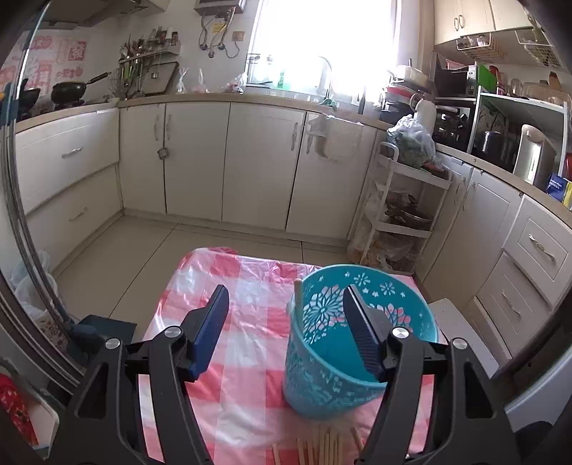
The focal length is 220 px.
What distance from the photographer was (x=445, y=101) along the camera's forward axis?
95.7 cm

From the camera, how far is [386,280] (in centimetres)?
20.7

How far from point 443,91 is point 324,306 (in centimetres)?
165.4

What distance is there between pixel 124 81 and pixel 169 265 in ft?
4.842

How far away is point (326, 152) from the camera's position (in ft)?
2.995

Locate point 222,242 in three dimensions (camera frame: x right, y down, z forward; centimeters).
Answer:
(-34.8, 5.4, 119.6)

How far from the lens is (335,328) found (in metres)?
0.245

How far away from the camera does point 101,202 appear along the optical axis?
957mm

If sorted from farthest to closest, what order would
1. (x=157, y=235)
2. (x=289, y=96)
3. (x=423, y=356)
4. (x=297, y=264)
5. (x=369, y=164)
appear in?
(x=289, y=96)
(x=157, y=235)
(x=369, y=164)
(x=297, y=264)
(x=423, y=356)

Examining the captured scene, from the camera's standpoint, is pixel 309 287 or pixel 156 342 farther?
pixel 309 287

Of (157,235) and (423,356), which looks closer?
(423,356)

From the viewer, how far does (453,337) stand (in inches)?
18.87

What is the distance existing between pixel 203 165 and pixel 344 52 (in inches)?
52.56

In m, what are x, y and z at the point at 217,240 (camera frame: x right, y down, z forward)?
(-0.375, 0.047, 1.197)

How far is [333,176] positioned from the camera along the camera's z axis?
107.4 centimetres

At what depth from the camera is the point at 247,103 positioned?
0.912m

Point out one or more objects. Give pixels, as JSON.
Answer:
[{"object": "teal cut-out plastic holder", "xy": [358, 358]}, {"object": "window", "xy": [322, 39]}]

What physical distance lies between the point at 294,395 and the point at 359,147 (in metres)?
1.070
